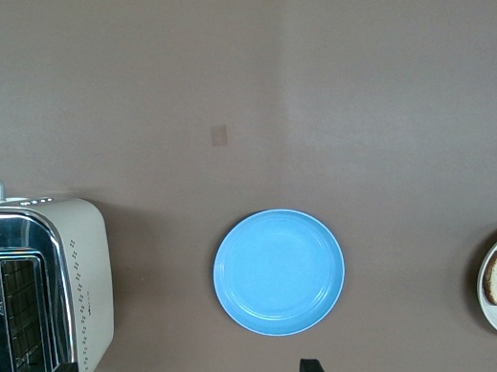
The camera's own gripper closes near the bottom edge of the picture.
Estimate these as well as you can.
Query: Would the toaster at (83,282) remain out ahead of the end effector after it moves 50 centimetres forward? (yes/no)
Result: No
Query: What's the distance between the gripper's fingertips and the blue plate at (279,272)? (Unit: centimetres) Tell me briefly.
Result: It measures 42.5 centimetres.
Query: Estimate the left/right move needed to align the gripper with the toaster at (83,282). (Unit: centimetres) Tell me briefly.
Result: It comes to 14.7 centimetres left.
